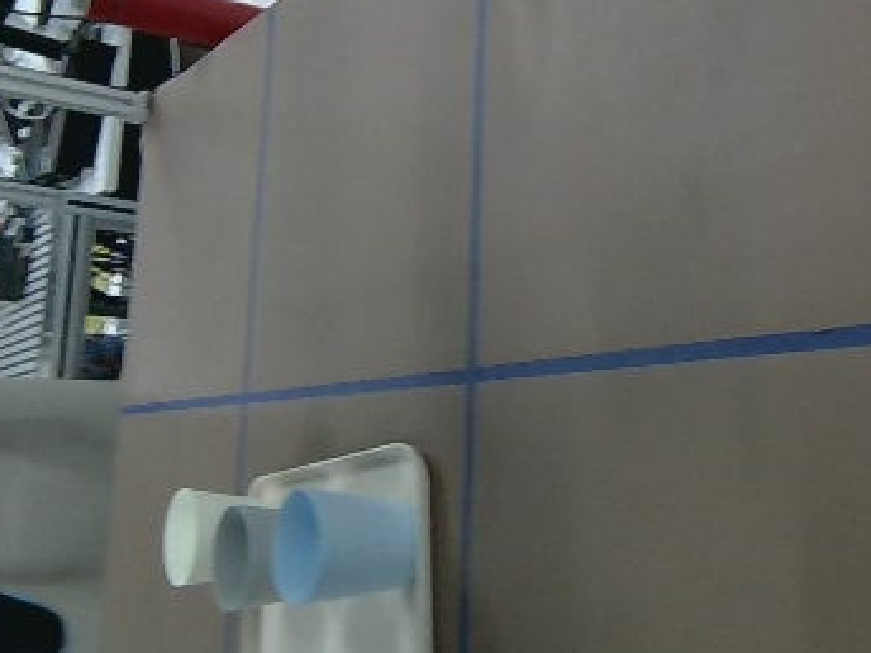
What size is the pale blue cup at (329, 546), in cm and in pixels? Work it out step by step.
Actual size: about 9.8 cm
Opposite edges: (274, 546), (416, 546)
Size in pixels = 416 - 274 = 142 px
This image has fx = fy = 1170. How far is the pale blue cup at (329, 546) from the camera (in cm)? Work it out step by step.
Depth = focal length * actual size / size in pixels = 1170 * 9.8 / 142 = 80.7 cm
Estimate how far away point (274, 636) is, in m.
0.977
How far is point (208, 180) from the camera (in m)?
1.279
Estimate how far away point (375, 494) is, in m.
0.865
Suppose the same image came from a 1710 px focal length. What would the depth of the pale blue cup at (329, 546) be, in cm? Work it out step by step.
Depth = focal length * actual size / size in pixels = 1710 * 9.8 / 142 = 118.0 cm
